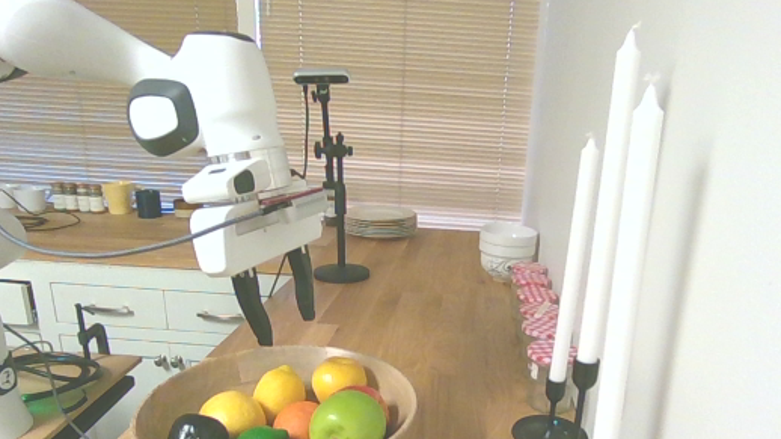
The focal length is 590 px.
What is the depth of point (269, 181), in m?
0.66
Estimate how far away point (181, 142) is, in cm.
65.9
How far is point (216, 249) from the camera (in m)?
0.62
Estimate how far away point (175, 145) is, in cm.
66.3
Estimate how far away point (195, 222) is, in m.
0.62
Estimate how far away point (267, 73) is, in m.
0.66
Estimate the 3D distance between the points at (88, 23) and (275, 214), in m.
0.34
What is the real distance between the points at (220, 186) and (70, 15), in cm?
33.5
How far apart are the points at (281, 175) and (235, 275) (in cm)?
12.3
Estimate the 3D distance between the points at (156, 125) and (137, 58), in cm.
19.1
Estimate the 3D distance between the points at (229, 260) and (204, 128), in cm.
15.2
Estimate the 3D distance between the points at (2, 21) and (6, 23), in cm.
0.6
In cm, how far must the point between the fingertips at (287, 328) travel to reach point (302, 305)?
4.3
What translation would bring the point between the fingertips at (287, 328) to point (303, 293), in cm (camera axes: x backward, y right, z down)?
-2.4, 1.6, -4.4
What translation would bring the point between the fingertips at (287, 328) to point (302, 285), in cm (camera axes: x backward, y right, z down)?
-2.2, 1.4, -5.3
